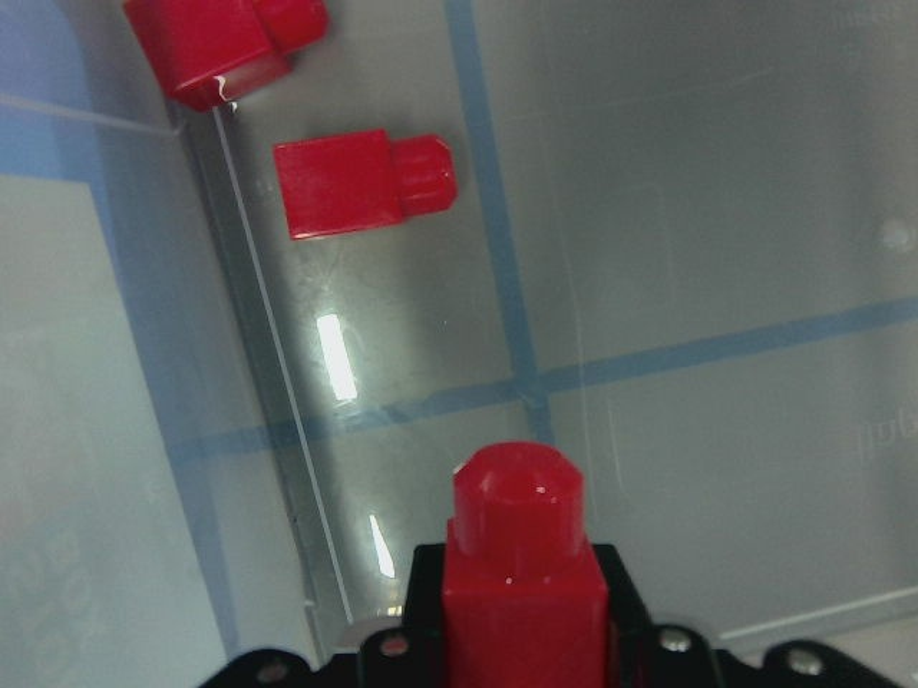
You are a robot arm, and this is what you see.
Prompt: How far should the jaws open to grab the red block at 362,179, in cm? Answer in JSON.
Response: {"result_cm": 3.1}

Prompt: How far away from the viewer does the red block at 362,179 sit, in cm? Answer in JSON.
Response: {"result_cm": 21.8}

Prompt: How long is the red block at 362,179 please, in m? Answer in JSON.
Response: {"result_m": 0.058}

